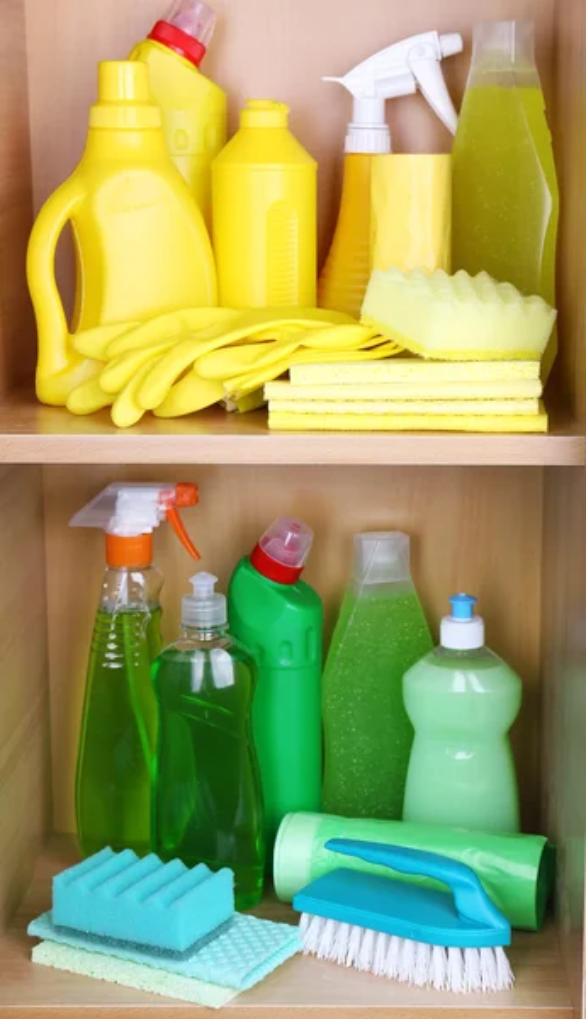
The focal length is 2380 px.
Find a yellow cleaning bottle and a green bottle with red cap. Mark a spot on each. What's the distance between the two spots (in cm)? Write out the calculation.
Yellow cleaning bottle: pixel (505, 167), depth ~ 171.3 cm
Green bottle with red cap: pixel (282, 666), depth ~ 180.3 cm
Gap in the image plane ~ 39.8 cm
Depth gap = 180.3 - 171.3 = 9.0 cm
Distance = sqrt(gap in the image plane**2 + depth gap**2) = sqrt(39.8**2 + 9.0**2) = 40.8 cm
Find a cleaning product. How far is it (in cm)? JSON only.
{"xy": [124, 666], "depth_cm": 179.3}
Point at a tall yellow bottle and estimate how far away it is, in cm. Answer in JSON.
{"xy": [116, 231], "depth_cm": 167.7}
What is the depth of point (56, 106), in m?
1.786
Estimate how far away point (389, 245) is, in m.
1.701
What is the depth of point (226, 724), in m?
1.764
